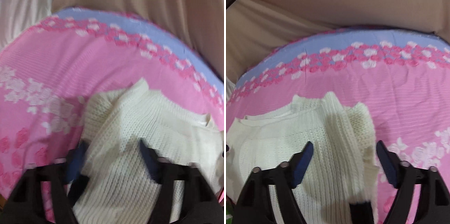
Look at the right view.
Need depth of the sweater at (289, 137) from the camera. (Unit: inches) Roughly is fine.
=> Around 6 inches
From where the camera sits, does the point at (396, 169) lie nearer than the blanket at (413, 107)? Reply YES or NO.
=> YES
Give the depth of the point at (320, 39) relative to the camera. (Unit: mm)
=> Around 345 millimeters
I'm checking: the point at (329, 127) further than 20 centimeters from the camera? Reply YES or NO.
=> NO
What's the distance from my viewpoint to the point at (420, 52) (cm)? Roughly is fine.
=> Around 21 centimeters
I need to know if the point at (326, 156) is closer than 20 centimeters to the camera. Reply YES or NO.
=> YES
